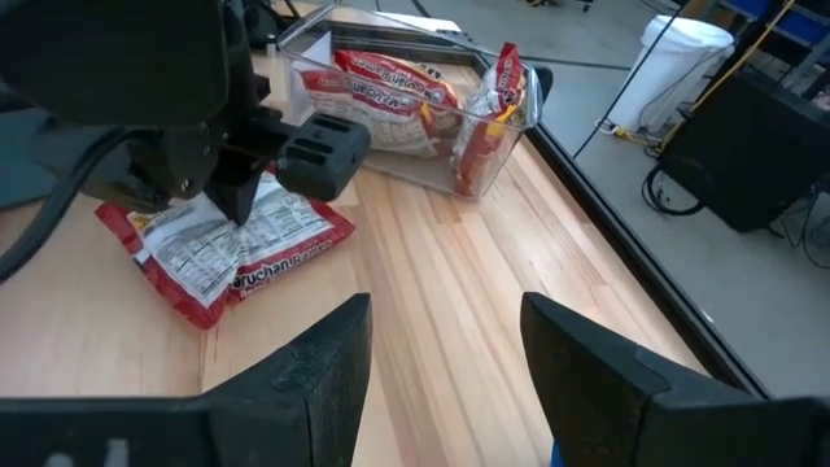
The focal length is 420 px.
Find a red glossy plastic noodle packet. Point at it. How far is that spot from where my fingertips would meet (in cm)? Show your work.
Where the fingertips would meet: at (453, 308), depth ≈ 10.9 cm
Red glossy plastic noodle packet: at (483, 147), depth ≈ 38.6 cm
Ahead = object depth − fingertip depth = 38.6 − 10.9 = 27.7 cm
Right of the fingertips ≈ 5.4 cm
Down from the fingertips ≈ -10.0 cm
Straight-line distance = √(ahead² + right² + down²) = √(27.7² + 5.4² + (-10.0)²) = 29.9 cm
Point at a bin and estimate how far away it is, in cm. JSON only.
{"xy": [372, 36], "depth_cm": 59.8}
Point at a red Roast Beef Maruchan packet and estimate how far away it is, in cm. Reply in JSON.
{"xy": [209, 260], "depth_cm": 27.8}
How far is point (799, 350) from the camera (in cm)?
155.3
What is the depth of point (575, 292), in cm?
38.6
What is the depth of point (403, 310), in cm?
32.8
